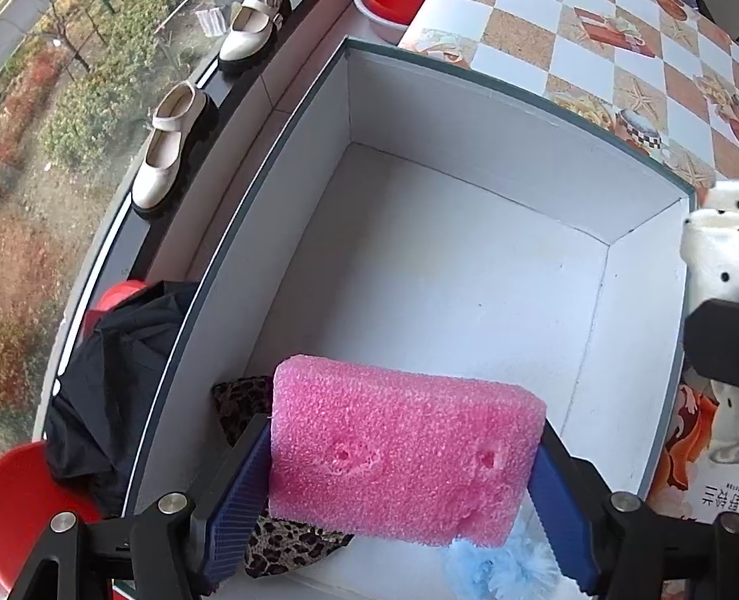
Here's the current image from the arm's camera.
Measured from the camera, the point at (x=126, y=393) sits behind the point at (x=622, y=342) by 18.5 centimetres.
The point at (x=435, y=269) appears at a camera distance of 25.2 centimetres.
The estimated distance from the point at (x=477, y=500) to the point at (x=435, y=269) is 17.3 centimetres.
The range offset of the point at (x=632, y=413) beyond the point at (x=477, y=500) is 7.1 centimetres.
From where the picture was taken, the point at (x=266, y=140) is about 88.6 centimetres away.
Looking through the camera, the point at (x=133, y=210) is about 64.4 centimetres away.
